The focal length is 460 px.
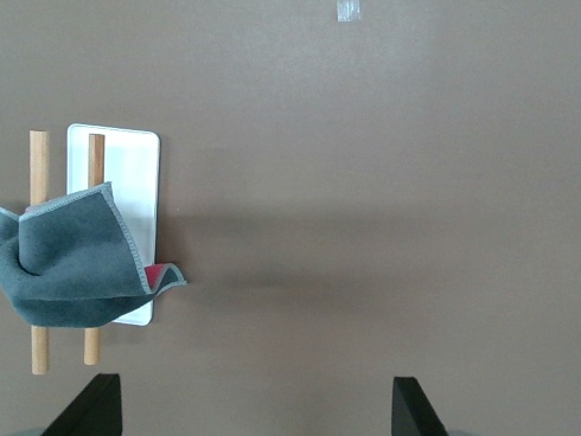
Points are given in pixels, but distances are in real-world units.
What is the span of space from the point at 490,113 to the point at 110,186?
0.416m

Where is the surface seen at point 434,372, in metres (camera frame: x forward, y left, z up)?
(0.588, -0.184, -0.198)

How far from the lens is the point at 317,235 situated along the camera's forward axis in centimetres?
55.4

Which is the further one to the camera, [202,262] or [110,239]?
[202,262]

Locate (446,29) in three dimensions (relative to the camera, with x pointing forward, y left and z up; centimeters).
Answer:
(49.7, -17.0, 20.7)

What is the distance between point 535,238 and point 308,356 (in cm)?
31.1

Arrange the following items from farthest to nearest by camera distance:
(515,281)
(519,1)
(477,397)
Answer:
(477,397) > (515,281) > (519,1)

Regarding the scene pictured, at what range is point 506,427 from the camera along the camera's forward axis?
60.2 cm

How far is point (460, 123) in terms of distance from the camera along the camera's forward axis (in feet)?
1.703

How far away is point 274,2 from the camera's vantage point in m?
0.498

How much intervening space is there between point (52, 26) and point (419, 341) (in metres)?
0.574

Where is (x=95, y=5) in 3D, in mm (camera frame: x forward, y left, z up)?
(505, 218, 238)

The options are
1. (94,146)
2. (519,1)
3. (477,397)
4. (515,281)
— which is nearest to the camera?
(94,146)

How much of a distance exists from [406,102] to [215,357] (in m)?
0.393

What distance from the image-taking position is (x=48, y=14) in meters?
0.509

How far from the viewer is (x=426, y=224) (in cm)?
54.6

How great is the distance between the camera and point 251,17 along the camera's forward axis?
0.502 meters

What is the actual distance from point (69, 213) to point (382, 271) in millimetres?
353

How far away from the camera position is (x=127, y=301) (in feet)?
1.577

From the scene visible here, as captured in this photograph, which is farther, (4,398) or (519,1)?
(4,398)

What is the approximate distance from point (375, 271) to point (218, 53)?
31.4 cm

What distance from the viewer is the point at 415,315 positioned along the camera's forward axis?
0.572 m

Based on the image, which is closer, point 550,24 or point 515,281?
point 550,24
